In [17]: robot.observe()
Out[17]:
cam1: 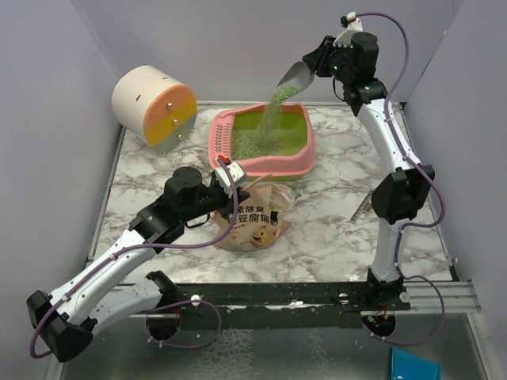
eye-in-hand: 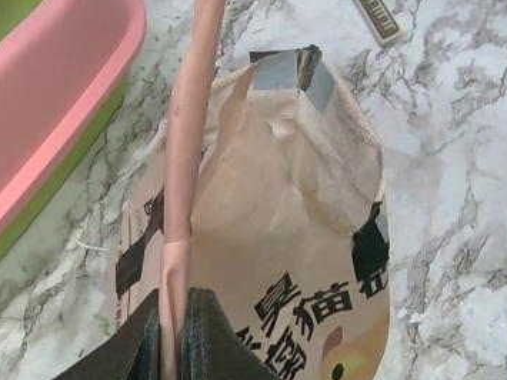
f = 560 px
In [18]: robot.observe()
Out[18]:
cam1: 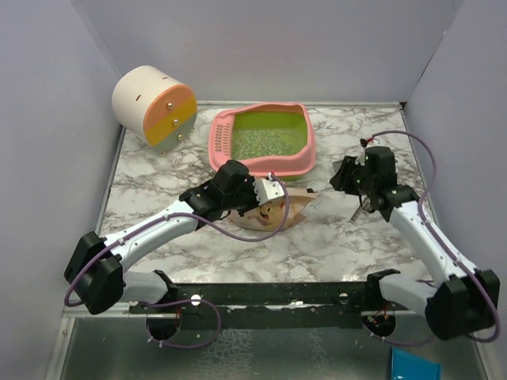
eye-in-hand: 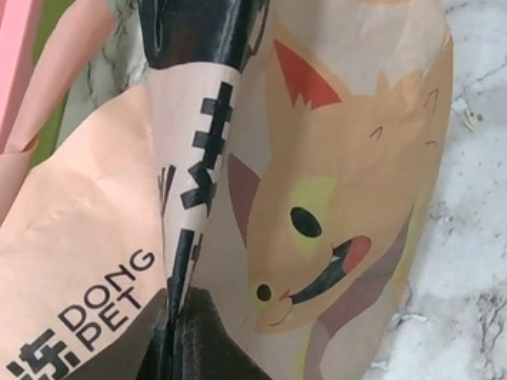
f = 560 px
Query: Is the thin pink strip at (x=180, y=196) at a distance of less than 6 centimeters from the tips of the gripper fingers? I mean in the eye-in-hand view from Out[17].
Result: yes
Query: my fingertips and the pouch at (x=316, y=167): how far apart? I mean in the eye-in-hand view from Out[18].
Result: ~5.8 centimeters
